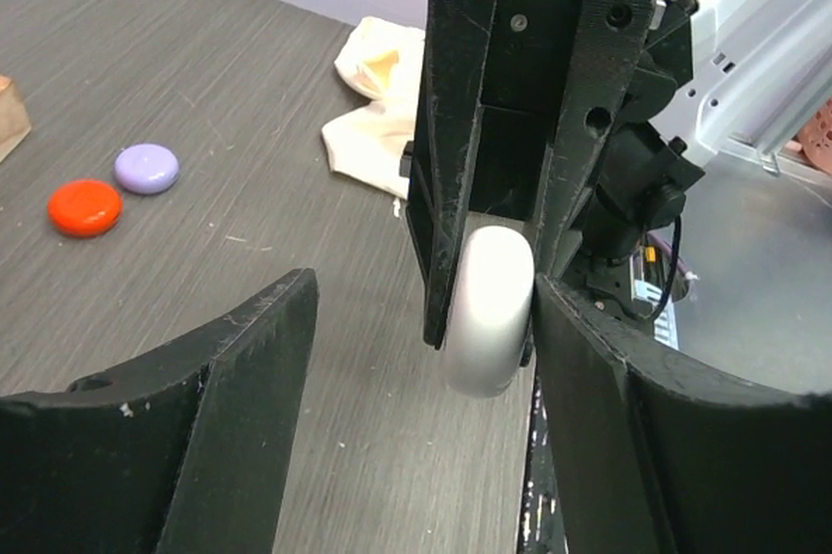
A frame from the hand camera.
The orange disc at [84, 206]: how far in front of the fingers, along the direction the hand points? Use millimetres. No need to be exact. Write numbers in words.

one hundred eighty-seven millimetres

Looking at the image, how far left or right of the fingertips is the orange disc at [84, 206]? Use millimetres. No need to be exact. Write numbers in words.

two hundred sixty millimetres to the left

